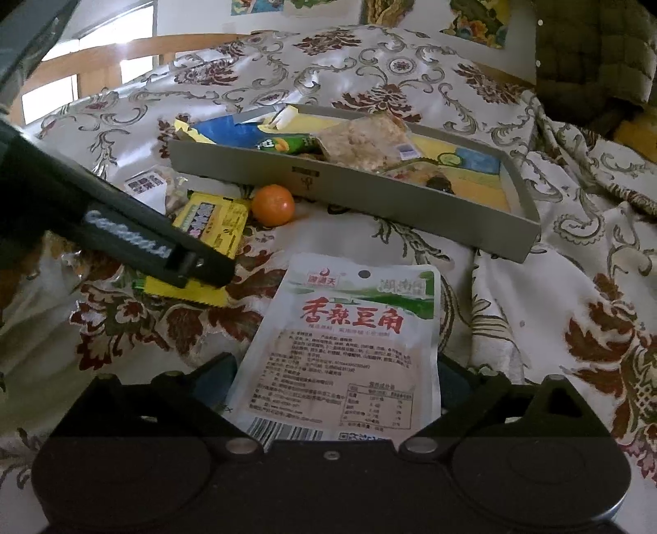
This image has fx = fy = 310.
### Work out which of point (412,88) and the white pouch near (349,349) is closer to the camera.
Comparing point (412,88) with the white pouch near (349,349), the nearer to the camera is the white pouch near (349,349).

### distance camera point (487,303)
Point (487,303) appears at a camera distance of 15.3 cm.

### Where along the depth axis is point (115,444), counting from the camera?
The camera sees point (115,444) at a depth of 4.6 cm.

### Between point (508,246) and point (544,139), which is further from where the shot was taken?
Looking at point (544,139) and point (508,246), the one further back is point (544,139).

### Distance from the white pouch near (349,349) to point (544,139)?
Measured point to point, point (544,139) and the white pouch near (349,349) are 60.4 cm apart.

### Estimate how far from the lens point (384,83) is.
Along the camera's viewing axis, point (384,83) is 52.6 cm out.

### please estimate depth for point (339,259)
In this image, the depth of point (339,259) is roughly 20.9 cm.

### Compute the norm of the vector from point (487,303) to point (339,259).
The estimated distance from point (339,259) to point (487,303) is 10.1 cm.

